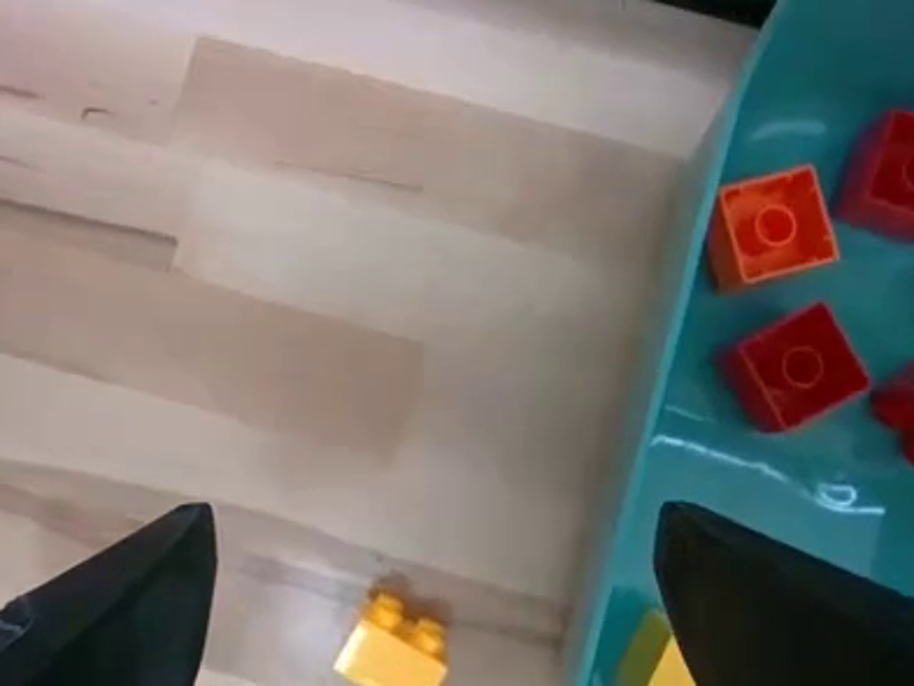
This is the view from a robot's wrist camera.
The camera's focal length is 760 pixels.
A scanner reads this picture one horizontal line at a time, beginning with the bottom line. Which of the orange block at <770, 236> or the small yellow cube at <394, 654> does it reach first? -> the small yellow cube
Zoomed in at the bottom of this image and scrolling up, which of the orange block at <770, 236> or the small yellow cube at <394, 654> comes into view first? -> the small yellow cube
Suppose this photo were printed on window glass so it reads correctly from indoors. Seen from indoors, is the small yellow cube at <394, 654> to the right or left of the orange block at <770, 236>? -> left
